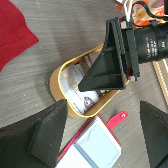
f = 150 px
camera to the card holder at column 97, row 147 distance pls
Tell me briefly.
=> About 0.280m from the camera.
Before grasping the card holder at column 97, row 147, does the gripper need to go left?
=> yes
